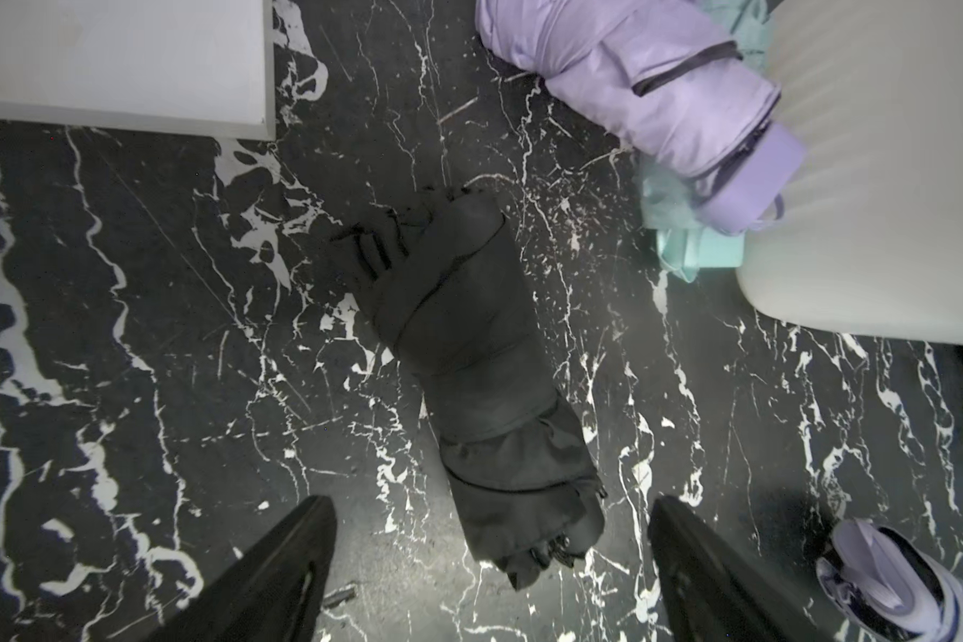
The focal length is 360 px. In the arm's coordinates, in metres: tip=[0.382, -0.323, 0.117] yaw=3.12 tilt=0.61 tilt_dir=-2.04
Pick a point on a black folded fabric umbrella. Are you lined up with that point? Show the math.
Black folded fabric umbrella: at (469, 354)
Where the gripper would land if it went straight down: (454, 449)
Error right in the picture ≈ 0.003 m
Error up in the picture ≈ 0.038 m
Picture right, in the arm's axes = (cos(yaw), sin(yaw)) = (cos(3.12), sin(3.12)) = (-1.000, 0.022)
Picture up, in the arm's axes = (-sin(yaw), cos(yaw)) = (-0.022, -1.000)
Move = error right × picture right + error up × picture up = 0.003 × (-1.000, 0.022) + 0.038 × (-0.022, -1.000) = (-0.004, -0.038) m
Target = tip + move = (0.382, -0.323) + (-0.004, -0.038) = (0.378, -0.361) m
Length of the move = √((-0.004)² + (-0.038)²) = 0.038 m
Lined up (within 0.02 m)? 0.038 ≥ 0.02, so no
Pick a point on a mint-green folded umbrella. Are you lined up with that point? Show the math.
Mint-green folded umbrella: at (690, 255)
Where the gripper would land if it went straight down: (454, 449)
Error right in the picture ≈ 0.139 m
Error up in the picture ≈ 0.088 m
Picture right, in the arm's axes = (cos(yaw), sin(yaw)) = (cos(3.12), sin(3.12)) = (-1.000, 0.022)
Picture up, in the arm's axes = (-sin(yaw), cos(yaw)) = (-0.022, -1.000)
Move = error right × picture right + error up × picture up = 0.139 × (-1.000, 0.022) + 0.088 × (-0.022, -1.000) = (-0.141, -0.085) m
Target = tip + move = (0.382, -0.323) + (-0.141, -0.085) = (0.241, -0.408) m
Length of the move = √((-0.141)² + (-0.085)²) = 0.165 m
Lined up (within 0.02 m)? 0.165 ≥ 0.02, so no
